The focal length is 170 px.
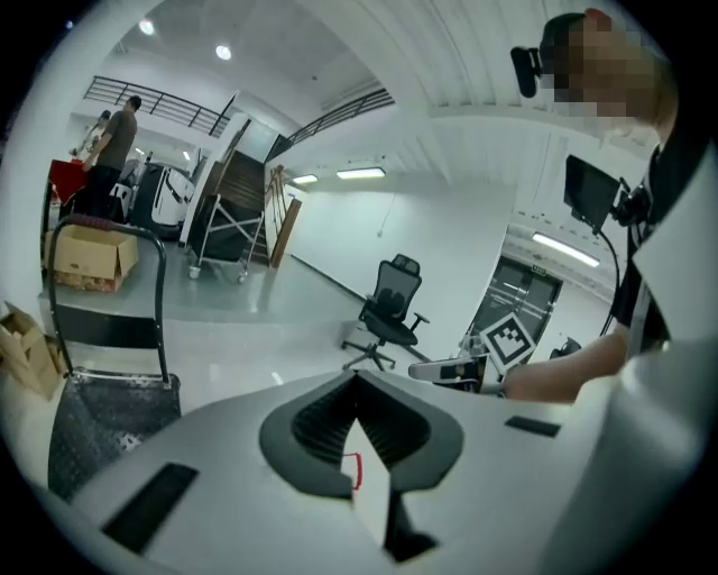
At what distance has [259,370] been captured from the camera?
104.8 centimetres

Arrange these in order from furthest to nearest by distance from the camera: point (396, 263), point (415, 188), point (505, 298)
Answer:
point (505, 298)
point (415, 188)
point (396, 263)

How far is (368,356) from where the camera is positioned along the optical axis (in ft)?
5.323

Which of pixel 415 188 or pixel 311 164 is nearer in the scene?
pixel 415 188

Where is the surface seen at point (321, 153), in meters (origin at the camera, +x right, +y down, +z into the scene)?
(-0.689, -2.646, 2.796)

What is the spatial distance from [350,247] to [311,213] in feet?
6.636

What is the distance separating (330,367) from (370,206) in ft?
9.883

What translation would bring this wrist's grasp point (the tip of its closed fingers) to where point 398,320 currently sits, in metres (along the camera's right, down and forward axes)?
(0.457, 0.313, 1.698)

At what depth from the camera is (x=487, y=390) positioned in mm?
174

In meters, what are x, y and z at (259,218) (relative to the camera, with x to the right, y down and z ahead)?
(-1.011, -0.722, 1.563)

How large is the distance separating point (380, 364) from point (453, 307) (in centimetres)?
129.0

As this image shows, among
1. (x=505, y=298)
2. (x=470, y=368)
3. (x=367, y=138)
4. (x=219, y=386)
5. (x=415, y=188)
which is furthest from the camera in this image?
(x=505, y=298)

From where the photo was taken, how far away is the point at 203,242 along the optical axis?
119.4cm

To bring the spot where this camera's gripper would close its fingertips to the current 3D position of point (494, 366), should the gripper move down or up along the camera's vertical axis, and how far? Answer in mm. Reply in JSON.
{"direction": "down", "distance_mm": 53}

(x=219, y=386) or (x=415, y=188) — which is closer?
(x=219, y=386)

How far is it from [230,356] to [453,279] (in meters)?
2.577

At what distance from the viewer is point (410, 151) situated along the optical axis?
213.4 centimetres

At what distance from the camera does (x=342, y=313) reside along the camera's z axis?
2053mm

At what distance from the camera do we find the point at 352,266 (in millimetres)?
3316

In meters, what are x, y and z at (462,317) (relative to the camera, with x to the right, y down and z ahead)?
(1.400, 0.395, 2.001)

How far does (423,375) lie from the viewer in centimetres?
24.0

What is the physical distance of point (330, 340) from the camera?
1.723m

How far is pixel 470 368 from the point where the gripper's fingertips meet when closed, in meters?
0.198

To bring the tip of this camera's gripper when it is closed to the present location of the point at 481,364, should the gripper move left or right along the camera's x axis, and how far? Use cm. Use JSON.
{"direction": "right", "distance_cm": 17.1}

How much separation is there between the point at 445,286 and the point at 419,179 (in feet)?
6.429

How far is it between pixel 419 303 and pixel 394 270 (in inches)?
35.36

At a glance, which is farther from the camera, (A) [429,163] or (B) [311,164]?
(B) [311,164]
